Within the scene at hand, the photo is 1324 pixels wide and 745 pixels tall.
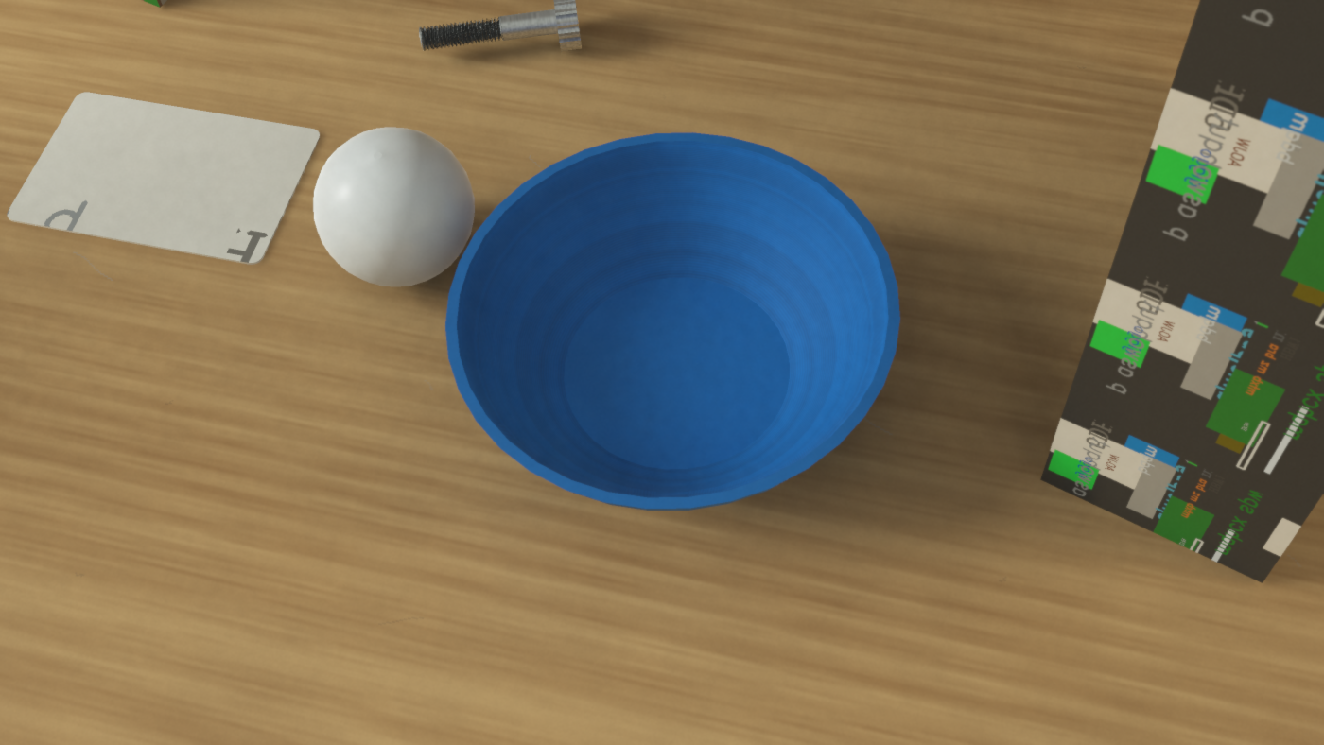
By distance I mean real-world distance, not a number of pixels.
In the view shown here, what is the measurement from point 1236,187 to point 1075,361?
14.2 centimetres

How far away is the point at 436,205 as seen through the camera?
42.0 centimetres

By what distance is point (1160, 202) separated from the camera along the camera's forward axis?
0.983ft

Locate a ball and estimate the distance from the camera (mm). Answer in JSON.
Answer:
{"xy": [393, 206], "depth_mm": 415}

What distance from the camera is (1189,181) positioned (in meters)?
0.291

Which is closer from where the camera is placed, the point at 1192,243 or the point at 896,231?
the point at 1192,243

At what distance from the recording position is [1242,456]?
1.144 ft

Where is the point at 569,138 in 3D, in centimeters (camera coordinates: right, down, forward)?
(-2.9, -7.4, 47.7)

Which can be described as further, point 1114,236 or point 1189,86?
point 1114,236

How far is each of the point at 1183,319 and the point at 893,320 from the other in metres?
0.086

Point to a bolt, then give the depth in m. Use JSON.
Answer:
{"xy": [510, 28], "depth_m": 0.487}

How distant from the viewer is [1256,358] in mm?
320

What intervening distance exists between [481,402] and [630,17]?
6.87 inches

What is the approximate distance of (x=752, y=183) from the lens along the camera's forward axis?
1.410 ft

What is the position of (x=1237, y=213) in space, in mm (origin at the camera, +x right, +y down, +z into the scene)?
(110, -31, 291)

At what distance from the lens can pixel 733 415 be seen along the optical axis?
0.416m

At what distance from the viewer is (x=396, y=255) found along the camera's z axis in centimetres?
42.0

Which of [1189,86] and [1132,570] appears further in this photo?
[1132,570]
